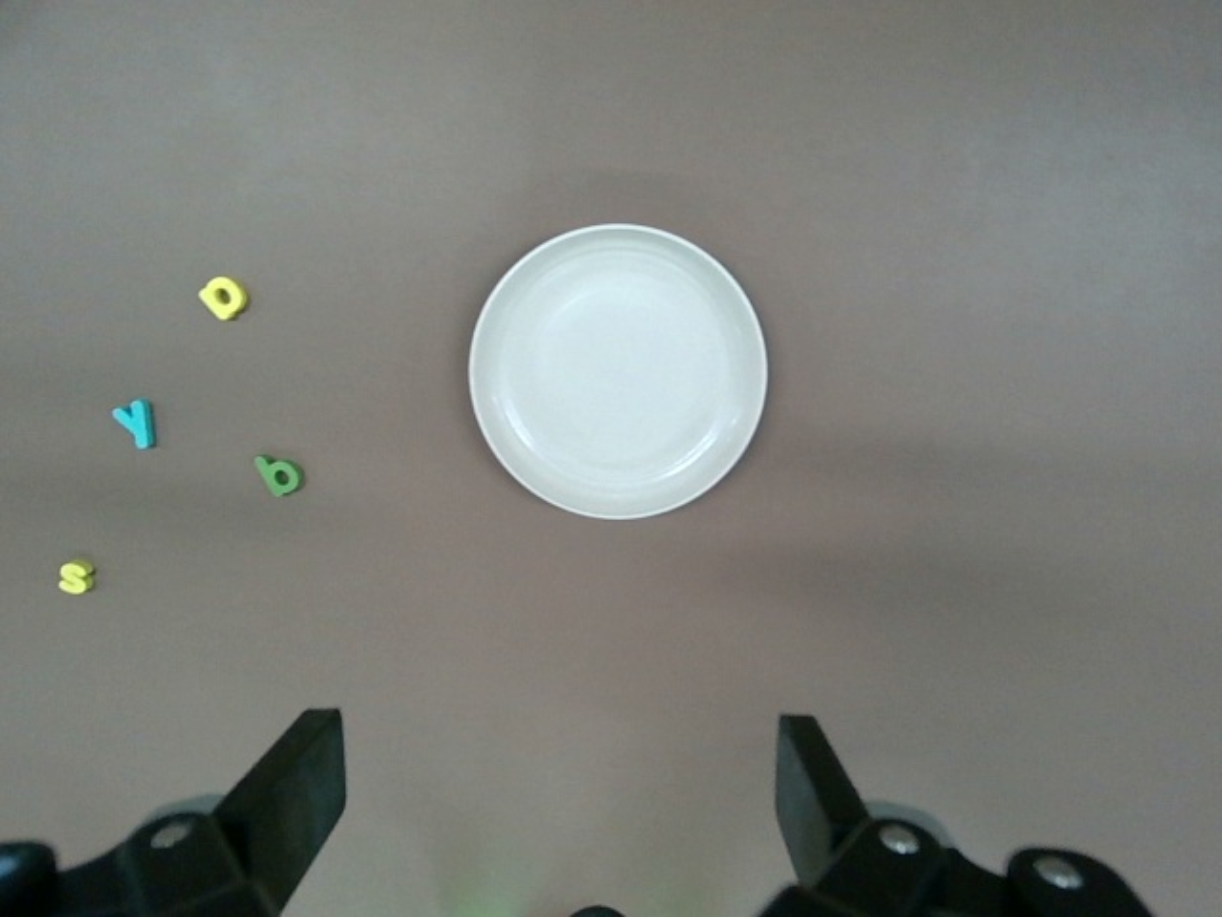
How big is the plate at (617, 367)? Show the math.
Actual span ≈ 19.8 cm
Opposite edges: (470, 371), (766, 371)
Span in pixels = 766 − 470 = 296 px
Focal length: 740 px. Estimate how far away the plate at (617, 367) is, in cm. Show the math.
Depth = focal length × actual span / span in pixels = 740 × 19.8 / 296 = 49.5 cm
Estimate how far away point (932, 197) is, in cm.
48.3
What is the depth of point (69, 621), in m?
0.57
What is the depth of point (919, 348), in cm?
50.9
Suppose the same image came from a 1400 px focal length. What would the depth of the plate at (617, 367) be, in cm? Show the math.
Depth = focal length × actual span / span in pixels = 1400 × 19.8 / 296 = 93.6 cm
